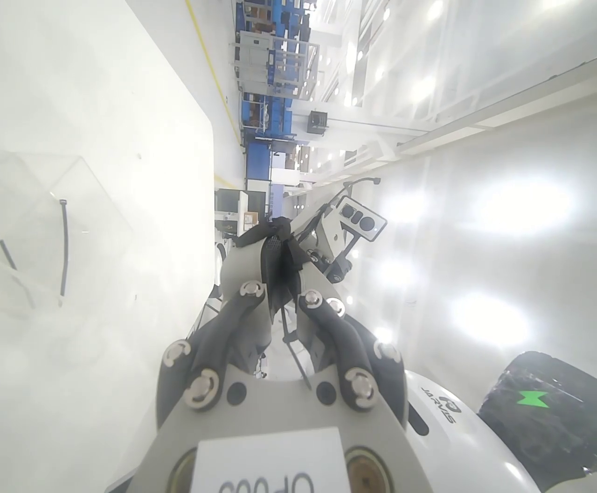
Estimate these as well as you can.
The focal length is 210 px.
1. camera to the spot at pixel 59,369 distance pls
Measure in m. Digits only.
0.196
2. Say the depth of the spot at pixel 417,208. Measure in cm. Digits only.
460.4
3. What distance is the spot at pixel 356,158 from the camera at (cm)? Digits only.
577.0
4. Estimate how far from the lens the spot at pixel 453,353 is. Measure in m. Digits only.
3.676
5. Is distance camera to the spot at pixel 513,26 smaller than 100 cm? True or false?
false
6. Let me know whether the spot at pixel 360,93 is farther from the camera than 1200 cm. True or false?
false
